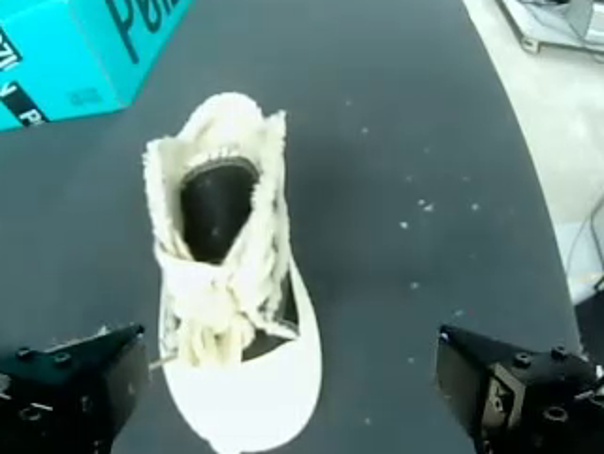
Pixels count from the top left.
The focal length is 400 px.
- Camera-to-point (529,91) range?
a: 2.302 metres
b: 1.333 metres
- b: 1.333 metres
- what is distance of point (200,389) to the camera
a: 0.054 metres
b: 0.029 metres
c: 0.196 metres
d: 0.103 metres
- c: 0.196 metres
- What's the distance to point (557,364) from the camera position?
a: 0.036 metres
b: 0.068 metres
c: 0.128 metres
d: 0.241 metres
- b: 0.068 metres
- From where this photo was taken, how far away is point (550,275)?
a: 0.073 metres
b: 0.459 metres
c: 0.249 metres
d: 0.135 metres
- c: 0.249 metres
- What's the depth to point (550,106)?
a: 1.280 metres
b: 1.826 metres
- a: 1.280 metres
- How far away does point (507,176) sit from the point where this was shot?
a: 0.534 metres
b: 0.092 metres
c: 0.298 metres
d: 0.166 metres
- c: 0.298 metres
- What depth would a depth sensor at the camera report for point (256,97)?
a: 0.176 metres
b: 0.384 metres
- b: 0.384 metres
